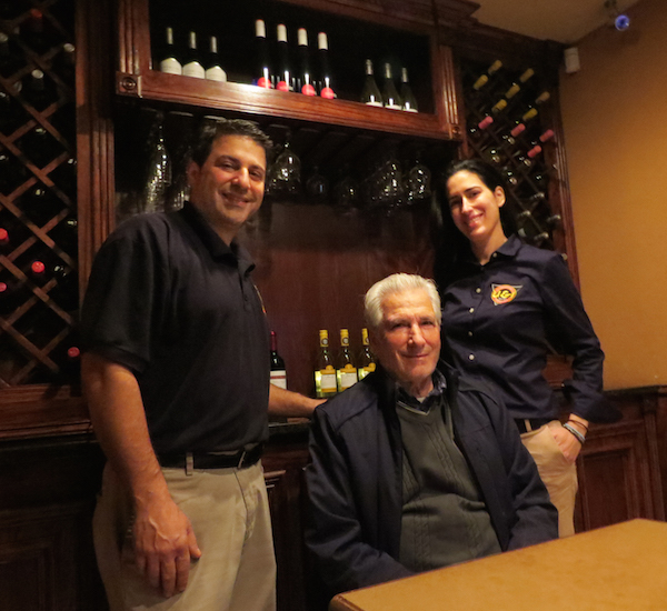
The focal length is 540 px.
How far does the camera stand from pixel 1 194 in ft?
4.77

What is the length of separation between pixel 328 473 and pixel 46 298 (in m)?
0.92

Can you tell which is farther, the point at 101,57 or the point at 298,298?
the point at 298,298

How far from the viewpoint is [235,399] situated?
3.41 ft

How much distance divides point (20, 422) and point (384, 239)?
1469mm

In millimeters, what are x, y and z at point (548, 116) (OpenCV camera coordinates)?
(972, -856, 2453)

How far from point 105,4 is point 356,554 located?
168 cm

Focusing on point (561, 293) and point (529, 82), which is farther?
point (529, 82)

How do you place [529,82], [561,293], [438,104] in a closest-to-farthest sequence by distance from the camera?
[561,293] → [438,104] → [529,82]

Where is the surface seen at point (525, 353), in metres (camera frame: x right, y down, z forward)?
(0.50, 0.13, 1.42)

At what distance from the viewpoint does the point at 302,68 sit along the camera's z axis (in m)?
2.05

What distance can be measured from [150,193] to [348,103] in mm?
721

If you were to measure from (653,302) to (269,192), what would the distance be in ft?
5.07

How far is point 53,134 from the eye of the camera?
1528 millimetres

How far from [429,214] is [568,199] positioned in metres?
0.65

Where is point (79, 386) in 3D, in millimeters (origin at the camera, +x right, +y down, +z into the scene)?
(-689, 219, 1473)

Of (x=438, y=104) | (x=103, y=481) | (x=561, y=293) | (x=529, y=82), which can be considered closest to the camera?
(x=103, y=481)

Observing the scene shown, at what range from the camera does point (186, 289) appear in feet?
3.37

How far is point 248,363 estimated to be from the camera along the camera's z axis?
1.09 m

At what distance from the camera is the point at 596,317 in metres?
2.36

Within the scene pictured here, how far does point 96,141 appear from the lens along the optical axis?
5.12ft

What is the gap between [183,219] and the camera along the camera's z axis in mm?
1125

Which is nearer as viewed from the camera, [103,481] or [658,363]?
[103,481]
